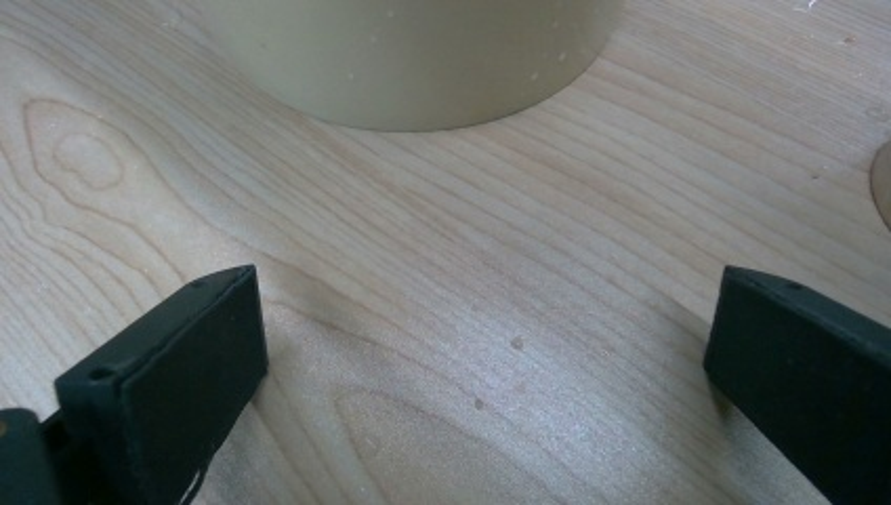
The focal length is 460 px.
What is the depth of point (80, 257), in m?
0.11
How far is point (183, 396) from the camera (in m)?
0.06
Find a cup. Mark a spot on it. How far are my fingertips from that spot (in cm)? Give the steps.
Where the fingertips would meet: at (480, 279), depth ≈ 11.2 cm
Cup: at (398, 66), depth ≈ 10.5 cm
Ahead = object depth − fingertip depth = 10.5 − 11.2 = -0.7 cm
Right of the fingertips ≈ -1.9 cm
Down from the fingertips ≈ -4.9 cm
Total distance = √(ahead² + right² + down²) = √((-0.7)² + (-1.9)² + (-4.9)²) = 5.3 cm
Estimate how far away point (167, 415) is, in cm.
5.9
